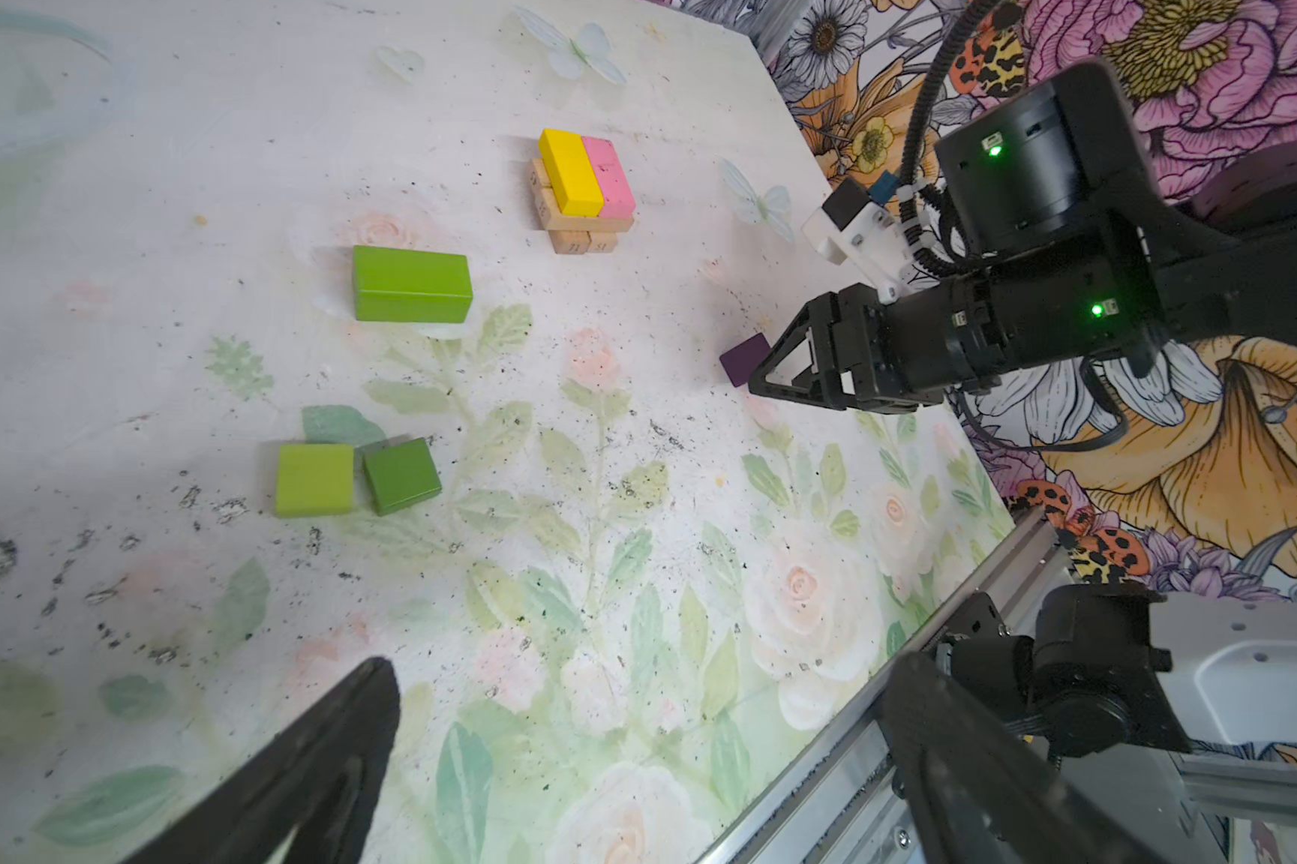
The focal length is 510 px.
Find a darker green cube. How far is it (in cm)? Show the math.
Location: (400, 475)
Edge pixels: (391, 444), (411, 505)
Size in pixels = sqrt((411 - 391)^2 + (505 - 444)^2) = 64 px
Physical size: about 3.1 cm
Depth = focal length * physical size / size in pixels = 510 * 3.1 / 64 = 24.7 cm
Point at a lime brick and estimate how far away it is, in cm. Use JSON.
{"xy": [410, 285], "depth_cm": 28.5}
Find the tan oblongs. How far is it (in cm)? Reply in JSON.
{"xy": [585, 235], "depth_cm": 39.0}
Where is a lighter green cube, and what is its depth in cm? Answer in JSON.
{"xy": [315, 479], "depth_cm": 23.8}
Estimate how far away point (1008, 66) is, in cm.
56.8
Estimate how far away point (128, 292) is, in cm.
24.3
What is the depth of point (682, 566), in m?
0.336
